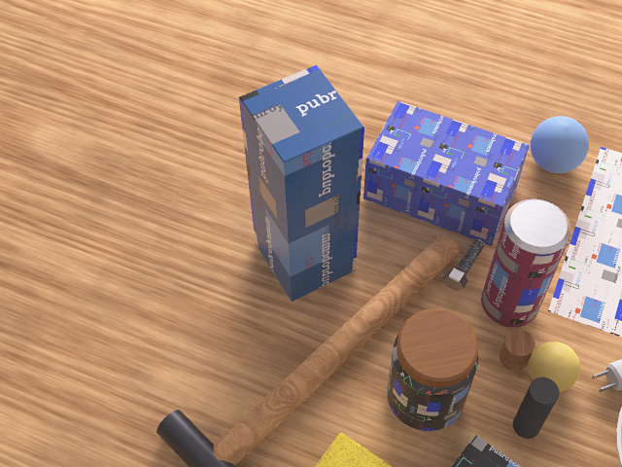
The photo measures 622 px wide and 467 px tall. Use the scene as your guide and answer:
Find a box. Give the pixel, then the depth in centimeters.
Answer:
(303, 179), 68.4 centimeters

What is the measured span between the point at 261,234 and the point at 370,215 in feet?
0.400

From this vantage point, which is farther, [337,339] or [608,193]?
[608,193]

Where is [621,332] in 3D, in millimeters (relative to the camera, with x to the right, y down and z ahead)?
(281, 89, 809)

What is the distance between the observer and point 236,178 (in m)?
0.909

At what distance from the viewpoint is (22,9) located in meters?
1.048

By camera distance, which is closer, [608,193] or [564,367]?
[564,367]

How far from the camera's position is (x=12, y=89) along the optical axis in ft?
3.212

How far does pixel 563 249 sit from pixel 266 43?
45.5 cm

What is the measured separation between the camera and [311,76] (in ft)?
2.298

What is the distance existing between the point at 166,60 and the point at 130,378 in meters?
0.385

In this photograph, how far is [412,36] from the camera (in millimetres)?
1018

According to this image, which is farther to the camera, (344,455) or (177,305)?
(177,305)

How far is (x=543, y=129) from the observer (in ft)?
2.877

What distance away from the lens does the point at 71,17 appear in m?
1.040

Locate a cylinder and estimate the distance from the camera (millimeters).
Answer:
(516, 349), 768 millimeters

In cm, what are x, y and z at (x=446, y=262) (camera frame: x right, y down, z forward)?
(12.6, 2.7, 83.2)

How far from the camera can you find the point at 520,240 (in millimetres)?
706

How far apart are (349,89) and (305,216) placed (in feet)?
0.953
